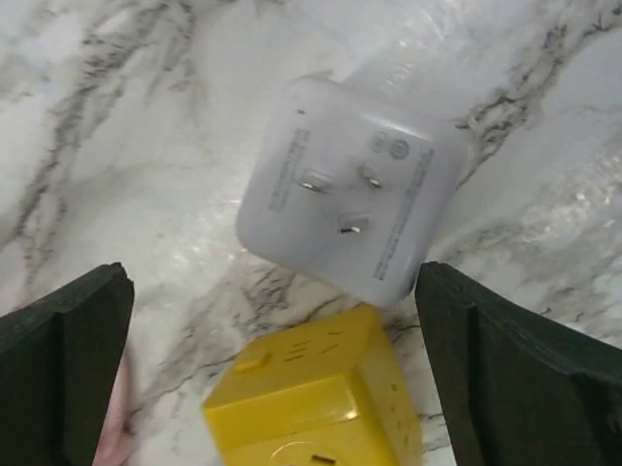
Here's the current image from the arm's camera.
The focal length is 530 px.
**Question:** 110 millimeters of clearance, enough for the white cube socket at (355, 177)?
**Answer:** Yes.

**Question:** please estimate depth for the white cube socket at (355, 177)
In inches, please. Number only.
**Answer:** 5.9

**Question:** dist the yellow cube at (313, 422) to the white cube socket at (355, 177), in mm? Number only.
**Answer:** 79

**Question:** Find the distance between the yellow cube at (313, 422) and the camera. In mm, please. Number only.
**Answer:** 167

